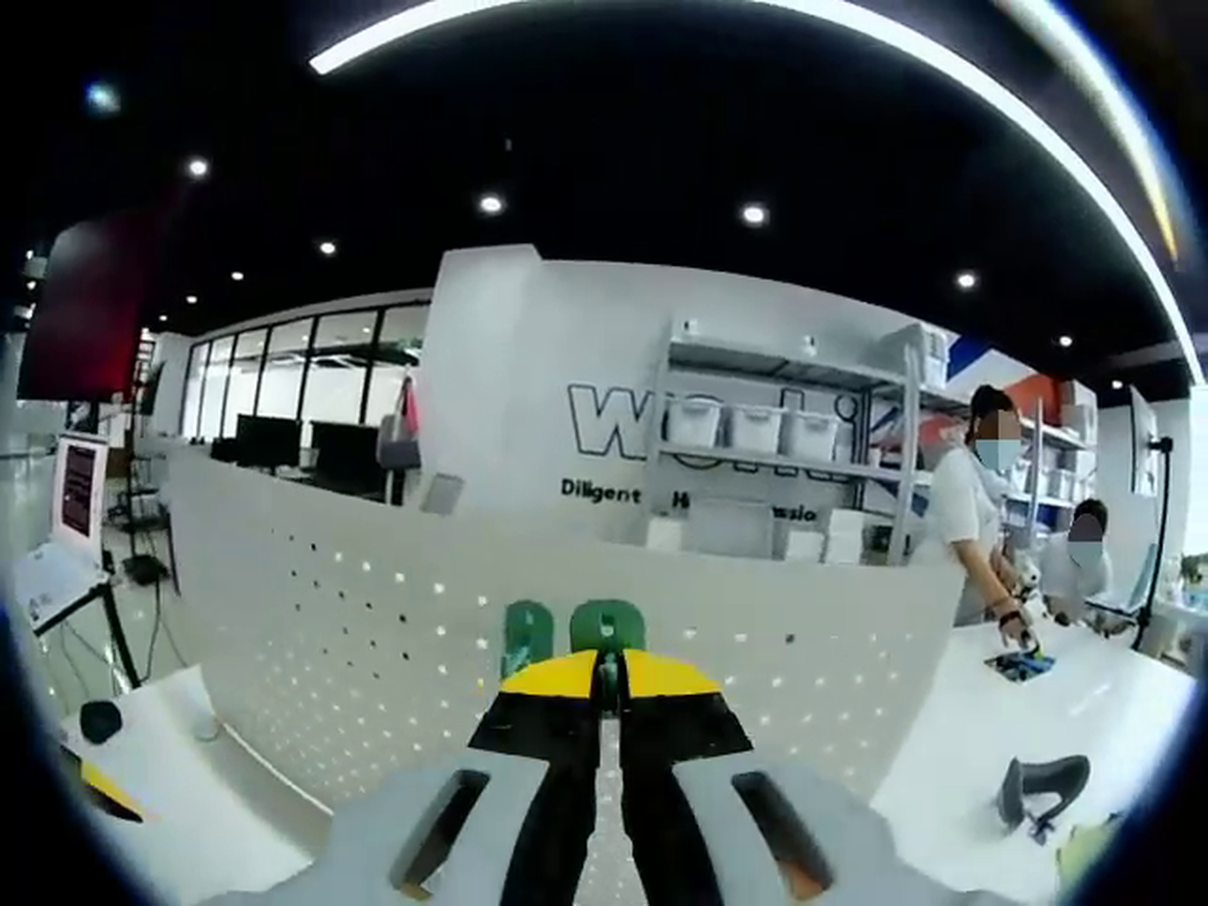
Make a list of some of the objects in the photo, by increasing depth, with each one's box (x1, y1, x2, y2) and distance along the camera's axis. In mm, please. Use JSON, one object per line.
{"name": "white perforated board", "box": [172, 451, 961, 804], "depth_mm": 198}
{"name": "white box", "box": [866, 321, 949, 391], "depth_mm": 1853}
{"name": "white storage bin", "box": [785, 411, 840, 462], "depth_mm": 1913}
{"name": "white storage bin", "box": [729, 404, 785, 455], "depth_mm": 1976}
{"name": "white box", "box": [825, 532, 863, 564], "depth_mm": 1984}
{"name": "white box", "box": [821, 508, 864, 536], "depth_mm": 1986}
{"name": "white box", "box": [646, 517, 683, 553], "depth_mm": 2021}
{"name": "white storage bin", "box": [666, 398, 723, 447], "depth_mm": 2038}
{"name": "white box", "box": [785, 530, 825, 562], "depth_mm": 2040}
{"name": "metal shelving rack", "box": [646, 332, 921, 564], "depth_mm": 2151}
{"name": "black computer monitor", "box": [311, 421, 381, 487], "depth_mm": 3094}

